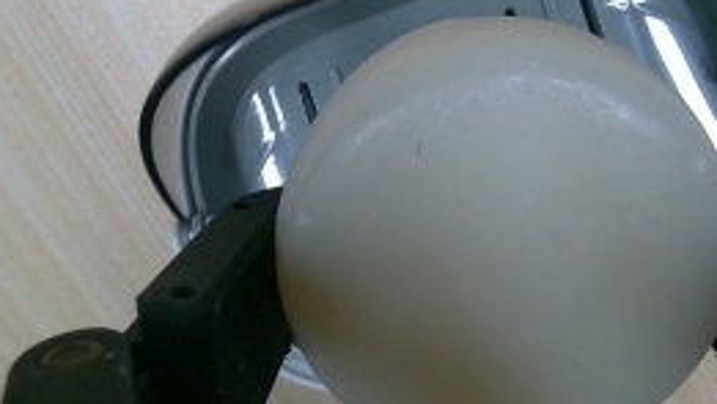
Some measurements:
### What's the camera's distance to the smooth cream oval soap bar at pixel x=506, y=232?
7.1 centimetres.

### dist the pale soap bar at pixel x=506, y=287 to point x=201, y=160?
They're about 9.4 centimetres apart.

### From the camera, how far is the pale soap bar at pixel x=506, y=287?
About 7.3 centimetres from the camera.

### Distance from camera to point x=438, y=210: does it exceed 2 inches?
yes

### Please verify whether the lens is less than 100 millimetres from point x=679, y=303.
yes

